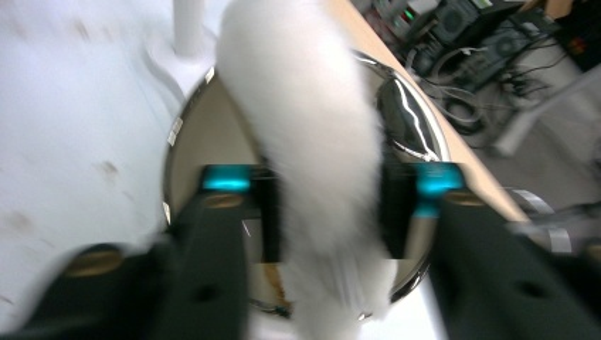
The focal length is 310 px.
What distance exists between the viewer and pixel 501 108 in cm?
156.0

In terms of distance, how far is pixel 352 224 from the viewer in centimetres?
8.5

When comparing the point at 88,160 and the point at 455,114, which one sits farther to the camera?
the point at 455,114

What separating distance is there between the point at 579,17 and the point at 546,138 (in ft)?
3.801

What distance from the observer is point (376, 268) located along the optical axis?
0.297 feet

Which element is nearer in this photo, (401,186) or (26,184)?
(401,186)

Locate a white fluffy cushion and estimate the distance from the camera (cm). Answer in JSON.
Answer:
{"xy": [312, 128], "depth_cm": 8.2}

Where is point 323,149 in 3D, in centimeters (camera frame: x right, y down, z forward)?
(0.6, -0.5, 8.2)

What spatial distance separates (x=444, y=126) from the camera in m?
0.331

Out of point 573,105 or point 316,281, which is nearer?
point 316,281

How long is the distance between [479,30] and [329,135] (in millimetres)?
1533

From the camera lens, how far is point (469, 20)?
1.208 m

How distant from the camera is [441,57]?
134.8cm

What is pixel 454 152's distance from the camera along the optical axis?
312 millimetres

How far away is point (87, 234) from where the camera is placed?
0.171 metres

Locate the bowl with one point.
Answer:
[417, 121]

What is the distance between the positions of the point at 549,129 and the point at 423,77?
0.794 m

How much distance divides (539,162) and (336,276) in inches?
70.00

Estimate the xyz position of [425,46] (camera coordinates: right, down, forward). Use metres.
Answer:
(0.563, -0.554, 1.374)
